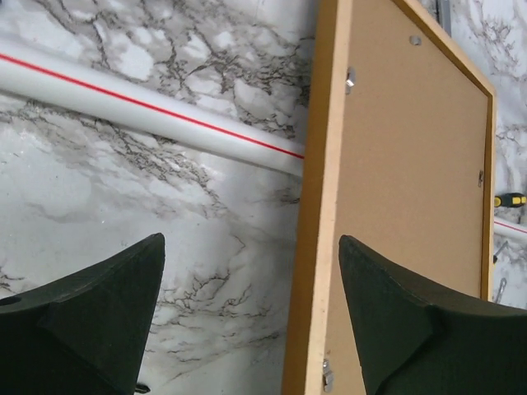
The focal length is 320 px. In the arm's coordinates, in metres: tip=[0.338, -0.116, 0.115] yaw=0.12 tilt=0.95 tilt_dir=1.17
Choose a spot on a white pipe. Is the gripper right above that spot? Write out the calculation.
White pipe: at (37, 74)
Going straight down, the gripper lands at: (176, 217)
Offset right in the image ~ -0.078 m
Offset up in the image ~ 0.082 m
Image right, in the arm's axes = (cos(yaw), sin(yaw)) = (cos(0.12), sin(0.12)) = (0.993, 0.120)
Image up, in the arm's axes = (-sin(yaw), cos(yaw)) = (-0.120, 0.993)
Move = offset right * image right + offset up * image up = -0.078 * (0.993, 0.120) + 0.082 * (-0.120, 0.993) = (-0.087, 0.072) m
New position = tip + move = (0.338, -0.116) + (-0.087, 0.072) = (0.251, -0.044) m
Distance to move = sqrt((-0.087)**2 + 0.072**2) = 0.113 m
Lined up (within 0.02 m)? 0.113 >= 0.02, so no
